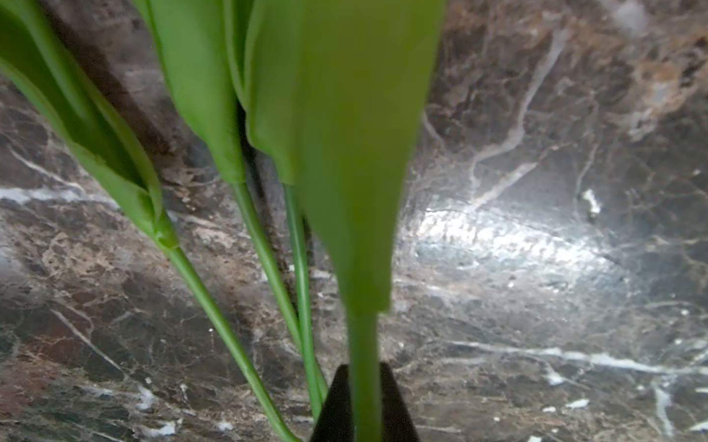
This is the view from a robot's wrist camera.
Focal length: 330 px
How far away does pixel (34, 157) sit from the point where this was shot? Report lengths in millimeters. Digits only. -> 117
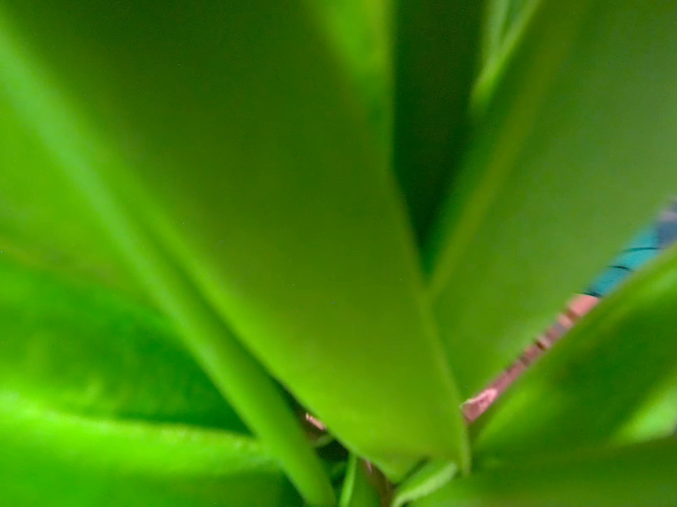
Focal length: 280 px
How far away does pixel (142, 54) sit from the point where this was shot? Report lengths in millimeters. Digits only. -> 43
